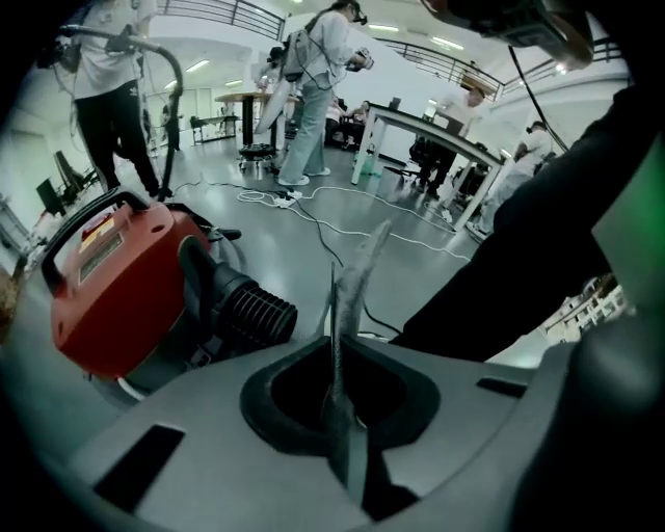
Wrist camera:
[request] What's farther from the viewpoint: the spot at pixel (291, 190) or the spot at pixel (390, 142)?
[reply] spot at pixel (390, 142)
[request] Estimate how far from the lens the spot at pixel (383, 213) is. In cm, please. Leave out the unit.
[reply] 115.0
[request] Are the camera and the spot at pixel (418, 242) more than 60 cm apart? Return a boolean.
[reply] True
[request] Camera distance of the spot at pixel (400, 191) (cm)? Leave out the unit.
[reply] 130.2
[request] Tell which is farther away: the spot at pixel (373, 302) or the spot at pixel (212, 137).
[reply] spot at pixel (212, 137)
